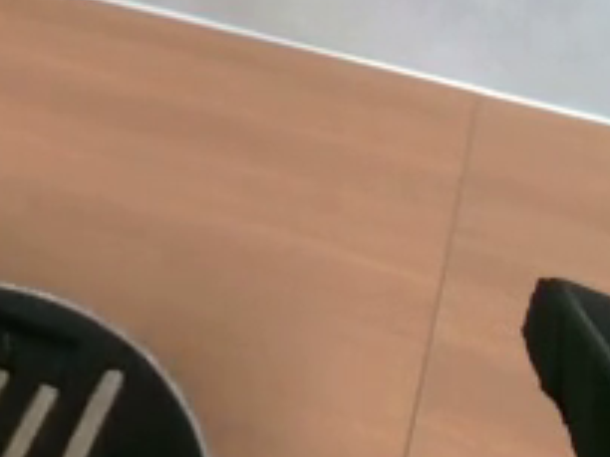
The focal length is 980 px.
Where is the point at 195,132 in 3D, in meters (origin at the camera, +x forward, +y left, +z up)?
(0.624, 0.070, 0.061)

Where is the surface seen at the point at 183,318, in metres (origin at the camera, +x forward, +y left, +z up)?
(0.532, 0.067, -0.049)

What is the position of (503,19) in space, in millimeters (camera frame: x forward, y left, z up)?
(670, -120, 131)

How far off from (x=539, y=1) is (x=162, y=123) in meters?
0.24

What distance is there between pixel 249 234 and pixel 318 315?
0.07 metres

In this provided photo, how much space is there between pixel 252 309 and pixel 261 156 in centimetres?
11.6

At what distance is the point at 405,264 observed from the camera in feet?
1.89

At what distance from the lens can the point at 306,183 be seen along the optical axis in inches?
23.90

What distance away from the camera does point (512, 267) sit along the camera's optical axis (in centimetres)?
58.0

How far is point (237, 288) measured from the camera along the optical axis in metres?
0.55

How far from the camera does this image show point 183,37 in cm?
67.9

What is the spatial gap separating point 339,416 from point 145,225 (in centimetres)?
16.1

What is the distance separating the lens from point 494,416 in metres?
0.51

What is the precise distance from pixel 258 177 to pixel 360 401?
6.38 inches

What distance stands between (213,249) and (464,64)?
0.23 m

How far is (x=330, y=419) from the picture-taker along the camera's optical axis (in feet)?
1.66

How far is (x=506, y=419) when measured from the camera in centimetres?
51.4

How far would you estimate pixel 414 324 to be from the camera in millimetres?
549
